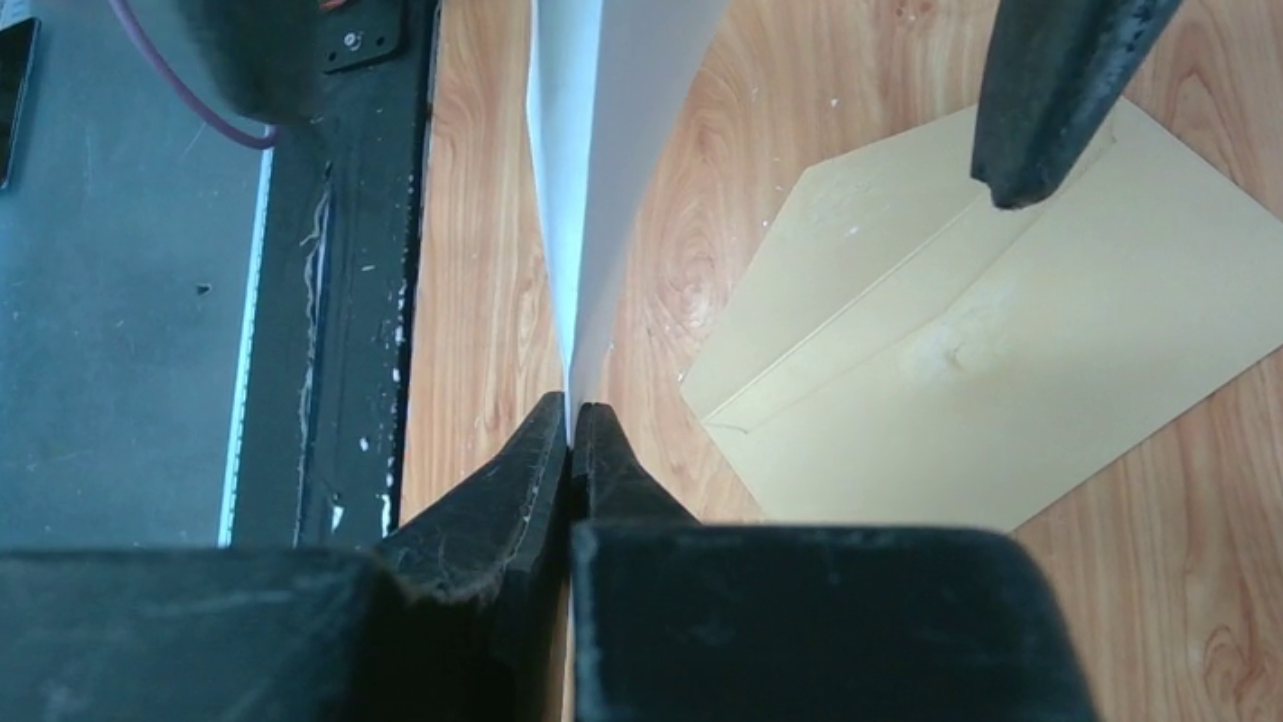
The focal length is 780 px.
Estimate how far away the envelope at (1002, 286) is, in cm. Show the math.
Physical span ≈ 21.9 cm
Endpoints: (735, 469), (1194, 155)
Span in pixels = √((1194 - 735)² + (469 - 155)²) = 556 px
Depth = focal length × physical span / span in pixels = 780 × 21.9 / 556 = 30.7 cm
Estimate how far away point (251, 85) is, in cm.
8.2
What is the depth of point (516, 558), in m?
0.075
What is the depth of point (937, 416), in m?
0.316
